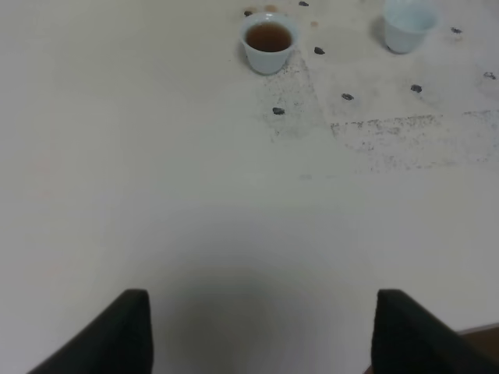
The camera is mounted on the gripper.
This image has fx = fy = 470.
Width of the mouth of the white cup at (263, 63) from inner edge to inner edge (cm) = 4.8 cm
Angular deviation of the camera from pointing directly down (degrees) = 33°
